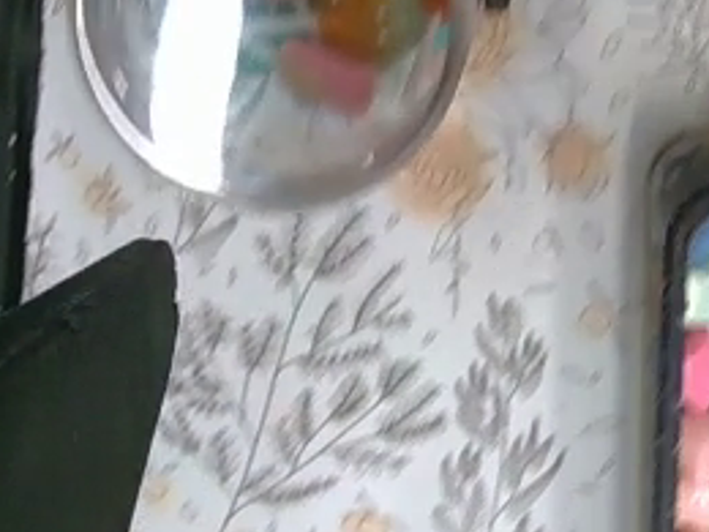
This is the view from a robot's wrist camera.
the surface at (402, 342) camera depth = 0.321 m.
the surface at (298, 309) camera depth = 0.321 m.
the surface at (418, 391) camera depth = 0.326 m.
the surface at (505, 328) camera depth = 0.314 m.
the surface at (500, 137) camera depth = 0.293 m.
